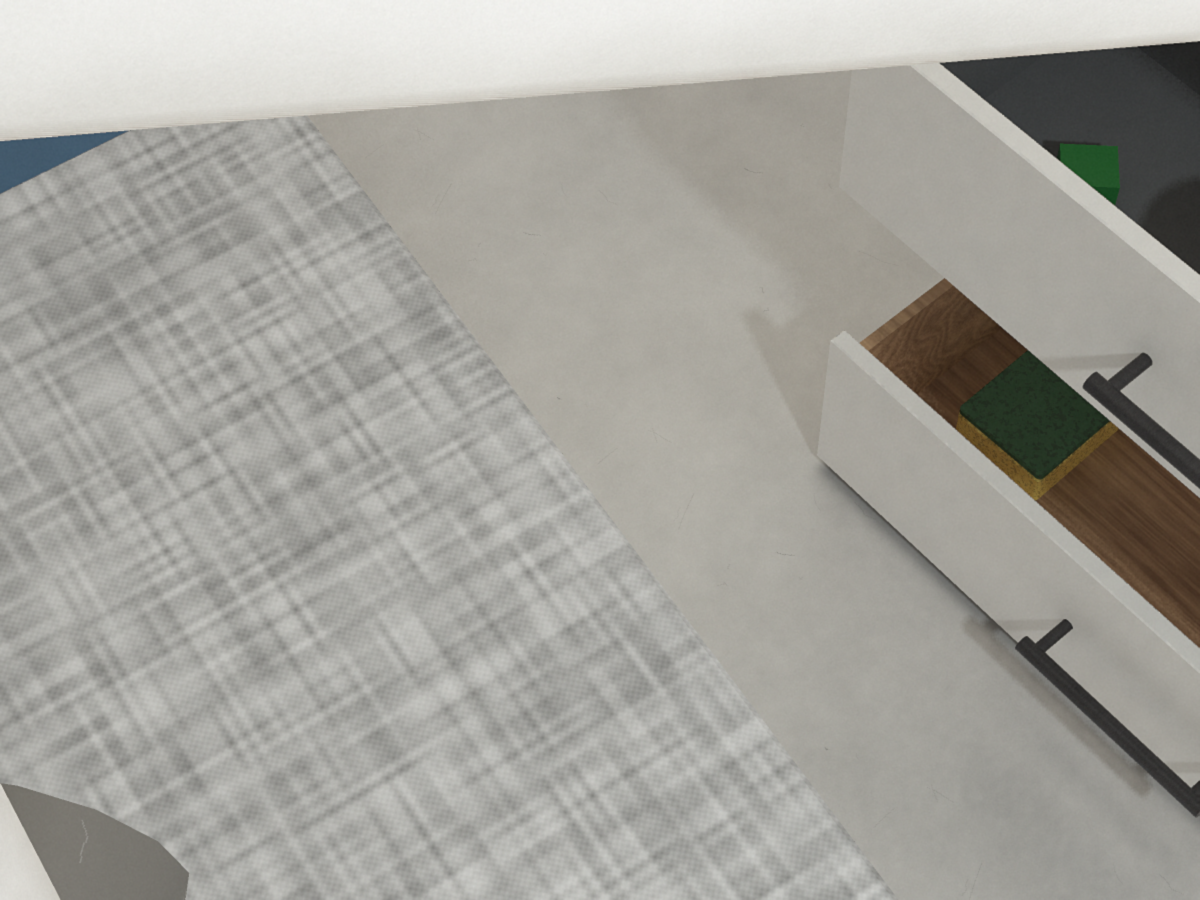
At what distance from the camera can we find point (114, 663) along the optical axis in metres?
0.809

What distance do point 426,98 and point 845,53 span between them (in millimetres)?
71

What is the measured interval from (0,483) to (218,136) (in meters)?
0.167

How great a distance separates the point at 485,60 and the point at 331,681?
0.504 metres

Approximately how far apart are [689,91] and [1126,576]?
0.494 meters

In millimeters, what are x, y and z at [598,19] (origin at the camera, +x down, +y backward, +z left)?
(-58, -326, 0)

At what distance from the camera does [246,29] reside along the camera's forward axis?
29.3 cm

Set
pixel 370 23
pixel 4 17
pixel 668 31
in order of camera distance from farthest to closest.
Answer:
pixel 668 31, pixel 370 23, pixel 4 17

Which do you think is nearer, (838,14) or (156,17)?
(156,17)

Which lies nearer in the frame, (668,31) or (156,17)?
(156,17)

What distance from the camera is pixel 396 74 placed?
31.6 centimetres

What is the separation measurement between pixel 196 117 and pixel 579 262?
4.531ft

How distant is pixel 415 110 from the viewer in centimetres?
176.4

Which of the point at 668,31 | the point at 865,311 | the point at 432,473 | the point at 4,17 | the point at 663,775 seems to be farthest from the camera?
the point at 865,311

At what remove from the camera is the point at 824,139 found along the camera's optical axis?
1743 mm

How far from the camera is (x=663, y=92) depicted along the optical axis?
1768 millimetres

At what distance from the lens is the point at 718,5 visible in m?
0.336

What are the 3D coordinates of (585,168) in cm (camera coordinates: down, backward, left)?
(-20.3, -173.3, 1.0)

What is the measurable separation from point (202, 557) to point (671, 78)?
1.649 ft

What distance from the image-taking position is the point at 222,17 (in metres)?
0.290

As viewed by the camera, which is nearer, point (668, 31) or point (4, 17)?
point (4, 17)

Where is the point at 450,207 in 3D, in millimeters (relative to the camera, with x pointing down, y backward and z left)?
(-173, -1717, 107)

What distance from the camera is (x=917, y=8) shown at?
14.28 inches
